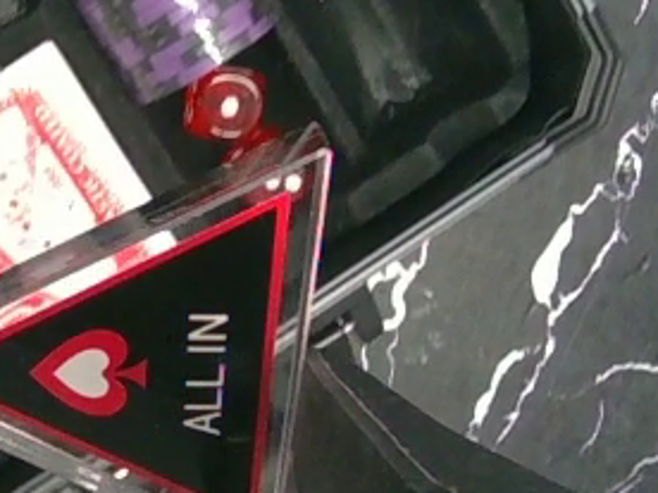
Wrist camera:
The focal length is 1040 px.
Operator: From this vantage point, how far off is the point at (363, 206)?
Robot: about 10.5 inches
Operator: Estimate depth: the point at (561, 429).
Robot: about 13.7 inches
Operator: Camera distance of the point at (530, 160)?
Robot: about 10.6 inches
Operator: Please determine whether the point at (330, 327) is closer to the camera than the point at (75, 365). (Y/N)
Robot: N
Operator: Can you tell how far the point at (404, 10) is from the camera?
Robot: about 11.5 inches
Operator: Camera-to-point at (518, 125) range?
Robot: about 10.8 inches
